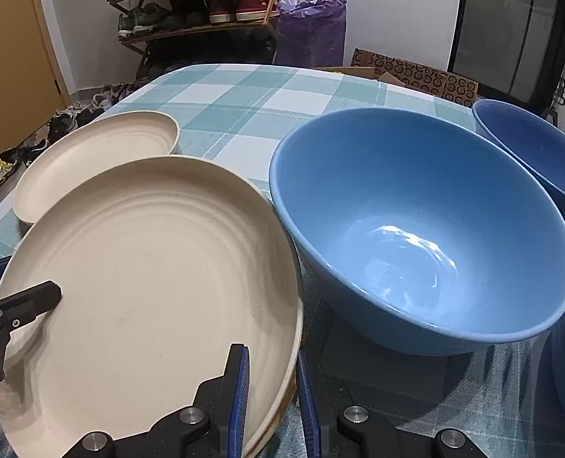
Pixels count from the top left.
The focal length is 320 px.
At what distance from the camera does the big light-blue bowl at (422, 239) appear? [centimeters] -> The camera is 21.5 centimeters from the big light-blue bowl at (422, 239).
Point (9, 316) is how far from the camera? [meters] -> I'd estimate 0.120 meters.
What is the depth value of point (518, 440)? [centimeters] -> Depth: 12.2 centimeters.
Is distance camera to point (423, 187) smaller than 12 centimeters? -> no
